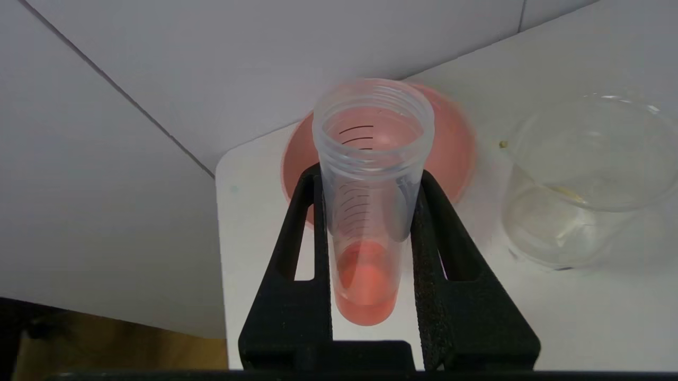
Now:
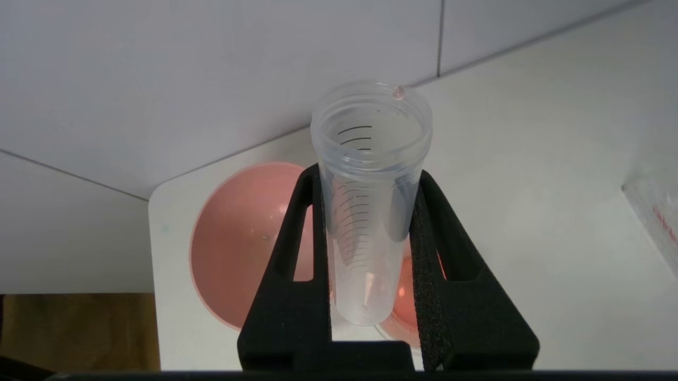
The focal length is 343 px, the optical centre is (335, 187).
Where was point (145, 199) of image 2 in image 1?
[210, 169]
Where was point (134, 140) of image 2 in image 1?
[220, 73]
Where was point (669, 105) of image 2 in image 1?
out of view
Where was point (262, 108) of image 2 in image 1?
[349, 46]
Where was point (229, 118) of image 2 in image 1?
[315, 55]
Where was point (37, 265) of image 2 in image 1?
[83, 261]
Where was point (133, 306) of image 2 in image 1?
[155, 359]
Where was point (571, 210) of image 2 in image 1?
out of view
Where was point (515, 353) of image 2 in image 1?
on the gripper
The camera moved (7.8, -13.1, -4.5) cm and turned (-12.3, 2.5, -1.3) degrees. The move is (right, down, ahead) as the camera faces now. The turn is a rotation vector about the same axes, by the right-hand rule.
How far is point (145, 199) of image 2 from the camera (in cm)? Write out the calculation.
Same point in image 1: (210, 169)
Lens distortion: small
Corrected for the turn = (210, 169) rotated by (12.3, -2.5, 1.3) degrees = (189, 89)
Disparity in y = 89 − 199 = -110 px
Pixels from centre = 89 − 187 = -98 px
Depth = (focal length × move down − pixels from centre × move ahead) / disparity = (343 × (-13.1) − (-98) × (-4.5)) / (-110) = (-4493.3 − 441) / (-110) = -4934.3 / (-110) = 44.9 cm
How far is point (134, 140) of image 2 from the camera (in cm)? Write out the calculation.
Same point in image 1: (220, 73)
Lens distortion: small
Corrected for the turn = (220, 73) rotated by (12.3, -2.5, 1.3) degrees = (194, -23)
Disparity in y = -23 − 140 = -163 px
Pixels from centre = -23 − 187 = -210 px
Depth = (focal length × move down − pixels from centre × move ahead) / disparity = (343 × (-13.1) − (-210) × (-4.5)) / (-163) = (-4493.3 − 945) / (-163) = -5438.3 / (-163) = 33.4 cm
